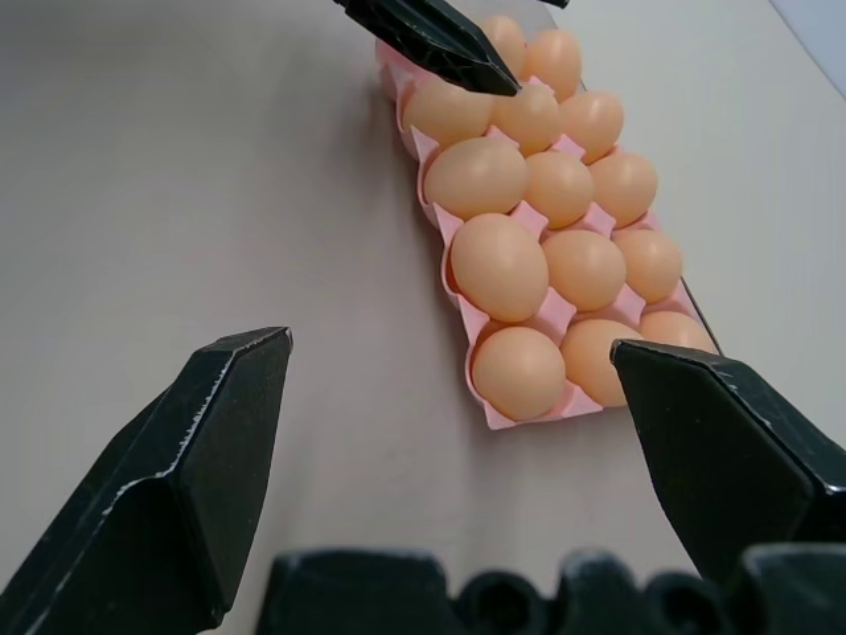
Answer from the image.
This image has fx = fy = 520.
In reality, the tan egg at column 477, row 177 is 2 in wide.
Looking through the camera, the tan egg at column 477, row 177 is about 9 in away.
